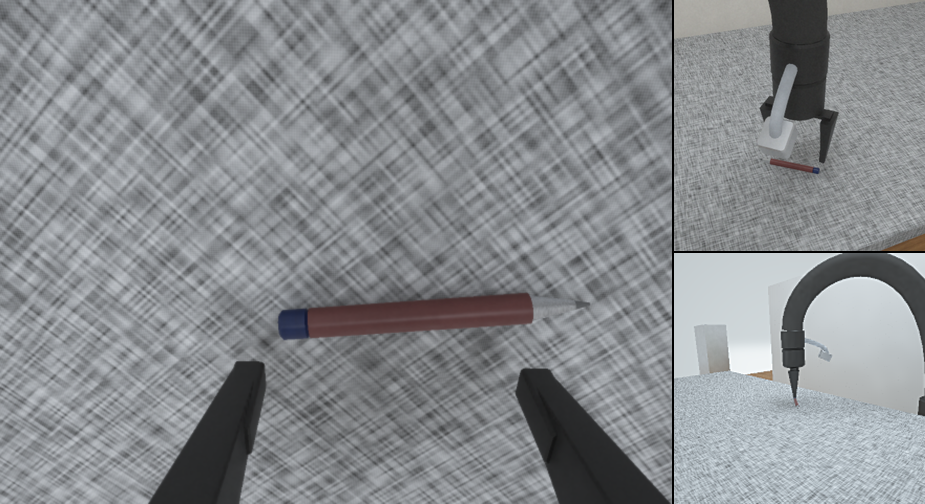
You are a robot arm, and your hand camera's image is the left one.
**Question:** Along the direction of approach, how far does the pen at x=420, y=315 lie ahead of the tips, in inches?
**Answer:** 0.9 in

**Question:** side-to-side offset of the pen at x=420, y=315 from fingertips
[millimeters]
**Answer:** 10 mm right

